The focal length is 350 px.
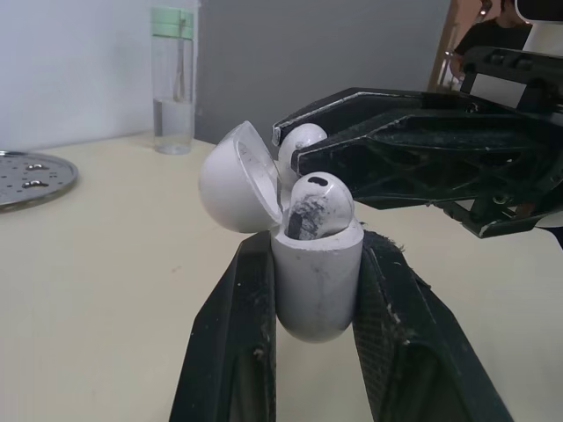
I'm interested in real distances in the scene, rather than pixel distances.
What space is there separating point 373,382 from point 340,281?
0.81 inches

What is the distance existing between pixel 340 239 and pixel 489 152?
57 mm

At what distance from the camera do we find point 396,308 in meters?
0.062

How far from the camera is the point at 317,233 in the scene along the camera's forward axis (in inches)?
2.85

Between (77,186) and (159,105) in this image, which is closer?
(77,186)

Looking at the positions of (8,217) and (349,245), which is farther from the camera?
(8,217)

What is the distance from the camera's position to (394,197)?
3.79 inches

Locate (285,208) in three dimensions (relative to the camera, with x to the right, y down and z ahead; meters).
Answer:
(0.001, -0.001, 0.077)

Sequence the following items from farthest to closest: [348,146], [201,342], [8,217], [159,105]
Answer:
[159,105], [8,217], [348,146], [201,342]

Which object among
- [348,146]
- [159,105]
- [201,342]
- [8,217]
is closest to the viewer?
[201,342]

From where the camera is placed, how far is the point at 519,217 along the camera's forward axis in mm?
114

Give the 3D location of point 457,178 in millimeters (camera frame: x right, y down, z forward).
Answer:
(50, -10, 99)

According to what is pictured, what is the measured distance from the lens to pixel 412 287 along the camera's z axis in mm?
66

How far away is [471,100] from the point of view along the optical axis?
11.9 centimetres

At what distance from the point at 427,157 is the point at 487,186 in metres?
0.030

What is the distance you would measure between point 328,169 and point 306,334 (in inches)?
1.57

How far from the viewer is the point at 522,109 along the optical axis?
104 mm

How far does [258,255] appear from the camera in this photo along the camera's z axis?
7.5 cm

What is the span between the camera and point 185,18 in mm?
578

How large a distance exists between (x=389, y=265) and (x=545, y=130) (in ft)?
0.239

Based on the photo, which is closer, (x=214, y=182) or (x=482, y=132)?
(x=214, y=182)

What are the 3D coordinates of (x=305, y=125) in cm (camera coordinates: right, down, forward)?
(0.6, -2.4, 9.6)

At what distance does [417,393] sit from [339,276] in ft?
0.081
